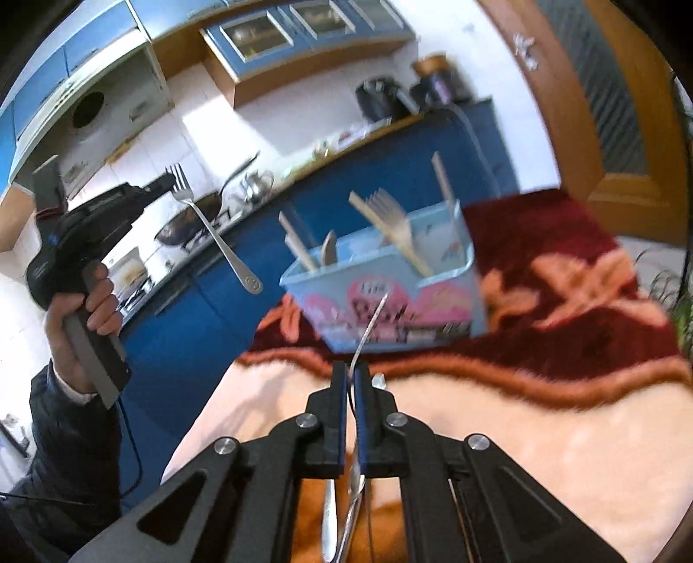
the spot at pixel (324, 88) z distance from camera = 44.2 in.
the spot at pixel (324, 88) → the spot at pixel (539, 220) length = 55.2 in.
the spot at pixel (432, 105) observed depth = 41.9 in.
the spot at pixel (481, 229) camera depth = 14.2 in.
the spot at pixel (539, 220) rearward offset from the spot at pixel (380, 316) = 1.9 in.
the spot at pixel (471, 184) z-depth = 42.1 in.
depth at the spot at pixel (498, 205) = 15.4 in.
